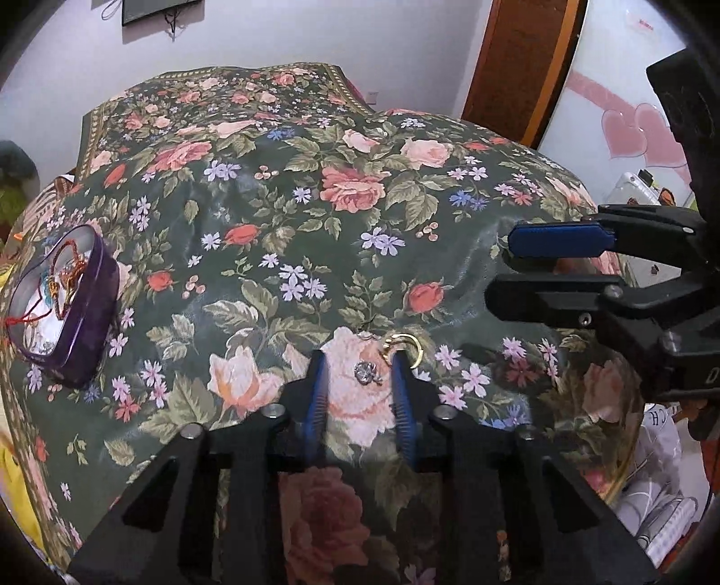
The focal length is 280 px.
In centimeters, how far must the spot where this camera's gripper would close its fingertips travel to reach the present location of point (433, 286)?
5.7

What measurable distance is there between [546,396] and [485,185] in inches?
5.41

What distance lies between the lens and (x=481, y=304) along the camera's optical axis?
0.451ft

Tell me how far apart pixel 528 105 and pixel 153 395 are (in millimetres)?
2031

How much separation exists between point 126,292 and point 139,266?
2.2 centimetres

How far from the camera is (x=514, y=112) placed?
1.36m

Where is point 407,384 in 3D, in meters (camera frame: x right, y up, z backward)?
(0.017, -0.034, -0.097)

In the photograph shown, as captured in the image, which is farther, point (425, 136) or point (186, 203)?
point (425, 136)

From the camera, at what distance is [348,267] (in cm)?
16.5

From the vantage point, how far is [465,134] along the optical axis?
22.0 cm

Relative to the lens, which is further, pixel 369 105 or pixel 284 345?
pixel 369 105

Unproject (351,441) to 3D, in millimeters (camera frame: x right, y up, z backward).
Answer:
(-4, -63, -103)

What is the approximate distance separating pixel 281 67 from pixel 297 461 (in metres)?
0.92

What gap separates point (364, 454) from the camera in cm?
10.0

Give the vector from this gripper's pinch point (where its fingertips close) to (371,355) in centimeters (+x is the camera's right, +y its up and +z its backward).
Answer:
(0.5, 0.3, -0.1)

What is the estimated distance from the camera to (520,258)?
0.14 m

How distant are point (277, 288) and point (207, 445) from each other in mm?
97

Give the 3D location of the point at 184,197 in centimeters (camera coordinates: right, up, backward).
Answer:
(-13.0, 6.8, -16.5)

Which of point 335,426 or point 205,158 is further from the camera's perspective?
point 205,158

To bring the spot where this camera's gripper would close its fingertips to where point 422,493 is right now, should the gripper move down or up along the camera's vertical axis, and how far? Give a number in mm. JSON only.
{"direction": "down", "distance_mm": 46}

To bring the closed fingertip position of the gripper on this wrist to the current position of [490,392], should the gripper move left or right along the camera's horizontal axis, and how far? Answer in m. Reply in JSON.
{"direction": "right", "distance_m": 0.060}

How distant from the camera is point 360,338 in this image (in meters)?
0.14

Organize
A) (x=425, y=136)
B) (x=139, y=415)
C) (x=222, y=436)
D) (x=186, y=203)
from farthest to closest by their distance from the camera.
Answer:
(x=425, y=136), (x=186, y=203), (x=139, y=415), (x=222, y=436)

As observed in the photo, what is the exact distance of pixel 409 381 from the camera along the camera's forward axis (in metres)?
0.10

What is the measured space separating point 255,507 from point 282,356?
0.09m

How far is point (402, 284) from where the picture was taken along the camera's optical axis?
0.15 metres

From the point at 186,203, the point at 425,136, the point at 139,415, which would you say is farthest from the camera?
the point at 425,136
